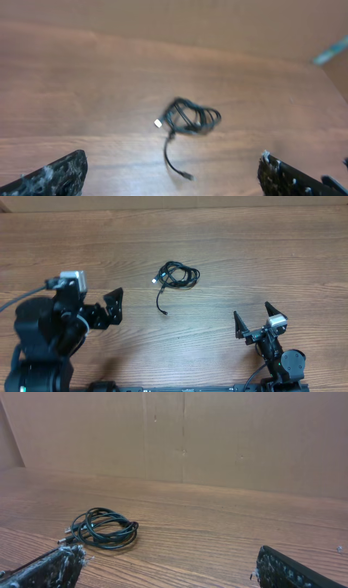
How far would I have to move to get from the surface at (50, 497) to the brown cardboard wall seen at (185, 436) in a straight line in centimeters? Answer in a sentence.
Measured point to point, the surface at (50, 497) and the brown cardboard wall seen at (185, 436) are 48.5cm apart.
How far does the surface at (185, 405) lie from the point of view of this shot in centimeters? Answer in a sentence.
Measured from the camera, the surface at (185, 405) is 55.0cm away.
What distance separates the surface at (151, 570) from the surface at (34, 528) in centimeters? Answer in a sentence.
The segment joining the surface at (151, 570) and the surface at (34, 528) has a length of 32.1cm.
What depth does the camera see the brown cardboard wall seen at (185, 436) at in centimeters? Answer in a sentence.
From the look of it, the brown cardboard wall seen at (185, 436) is 58.7cm from the camera.
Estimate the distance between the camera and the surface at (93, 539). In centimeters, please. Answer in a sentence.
The distance between the lens and the surface at (93, 539) is 36.1cm.
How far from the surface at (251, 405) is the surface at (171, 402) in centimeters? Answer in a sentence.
The surface at (251, 405) lies at a distance from the surface at (171, 402) of about 24.0cm.
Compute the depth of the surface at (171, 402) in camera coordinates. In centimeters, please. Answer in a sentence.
The estimated depth of the surface at (171, 402) from the camera is 56.0cm.
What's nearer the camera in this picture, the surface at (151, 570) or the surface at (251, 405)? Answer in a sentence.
Depth-wise, of the surface at (151, 570) and the surface at (251, 405), the nearer is the surface at (151, 570).
